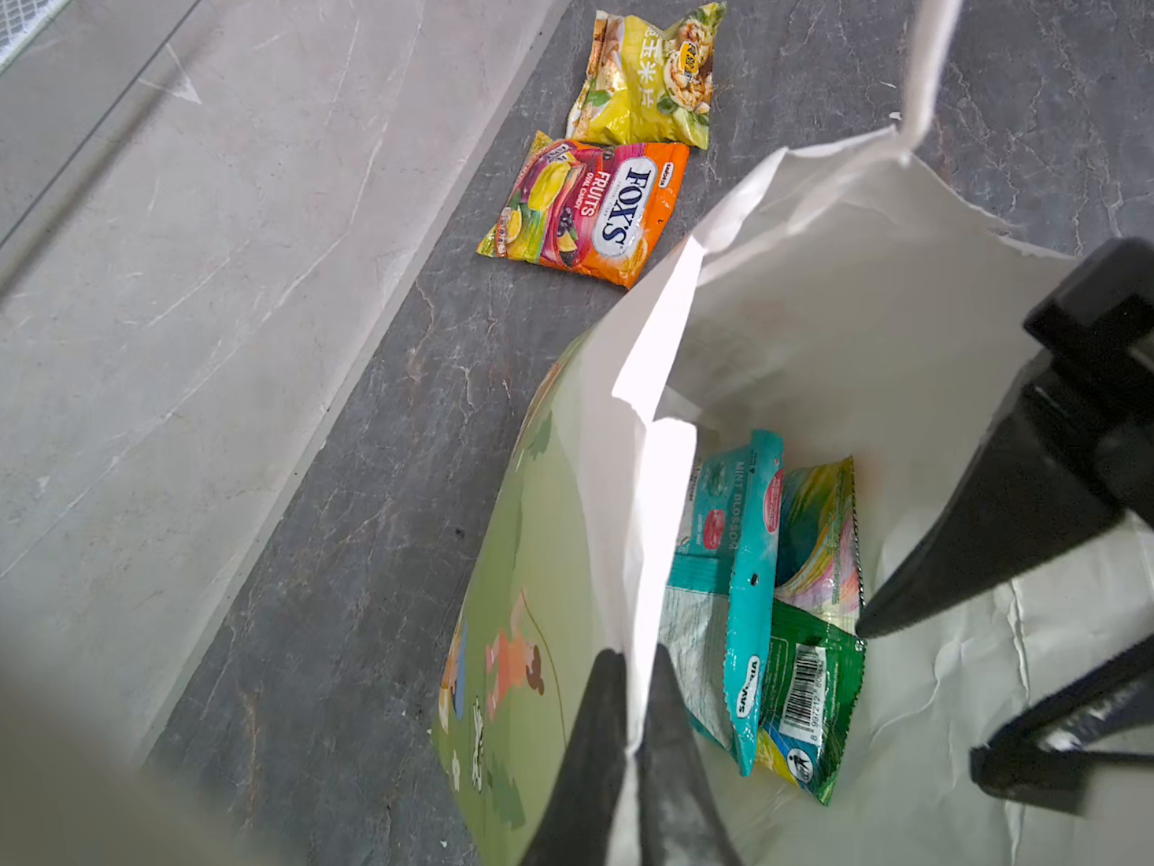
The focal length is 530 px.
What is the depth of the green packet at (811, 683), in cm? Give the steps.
Physical size: about 6.8 cm
Edges: (799, 785), (820, 619)
Size in pixels = sqrt((820 - 799)^2 + (785 - 619)^2) = 167 px
Distance from the camera = focal length * physical size / size in pixels = 530 * 6.8 / 167 = 21.6 cm
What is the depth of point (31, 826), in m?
0.376
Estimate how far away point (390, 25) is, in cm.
47.5
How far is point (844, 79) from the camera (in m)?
0.458
